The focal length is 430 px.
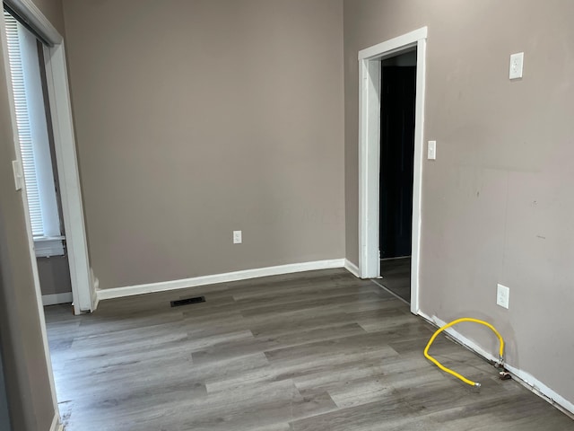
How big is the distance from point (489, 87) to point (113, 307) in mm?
3090

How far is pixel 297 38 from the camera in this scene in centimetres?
376

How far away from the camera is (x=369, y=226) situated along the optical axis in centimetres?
378

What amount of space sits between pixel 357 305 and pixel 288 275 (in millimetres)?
909

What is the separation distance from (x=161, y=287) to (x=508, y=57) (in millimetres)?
3082

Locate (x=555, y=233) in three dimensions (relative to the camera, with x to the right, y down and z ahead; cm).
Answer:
(126, 8, 200)

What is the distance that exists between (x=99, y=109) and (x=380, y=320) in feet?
8.87

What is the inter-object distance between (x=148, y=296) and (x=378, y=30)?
2.85 metres

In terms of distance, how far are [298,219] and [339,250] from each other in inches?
21.7

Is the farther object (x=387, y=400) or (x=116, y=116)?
(x=116, y=116)

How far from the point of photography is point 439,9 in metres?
2.60

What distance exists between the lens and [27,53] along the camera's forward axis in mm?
3180

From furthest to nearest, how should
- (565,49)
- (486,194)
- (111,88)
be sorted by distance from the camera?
(111,88) > (486,194) > (565,49)

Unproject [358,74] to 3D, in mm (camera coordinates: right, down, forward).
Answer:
(608, -1205, 3629)

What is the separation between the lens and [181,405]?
2174mm

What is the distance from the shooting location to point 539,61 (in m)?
1.99

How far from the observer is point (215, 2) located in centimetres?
349

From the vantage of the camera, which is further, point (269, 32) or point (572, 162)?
point (269, 32)

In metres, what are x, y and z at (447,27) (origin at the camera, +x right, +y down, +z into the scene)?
(0.96, -1.13, 2.55)

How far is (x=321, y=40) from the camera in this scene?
3828 millimetres

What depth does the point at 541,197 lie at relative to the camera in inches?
80.9

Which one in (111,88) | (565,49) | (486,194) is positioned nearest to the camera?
(565,49)

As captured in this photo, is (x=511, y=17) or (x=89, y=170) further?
(x=89, y=170)
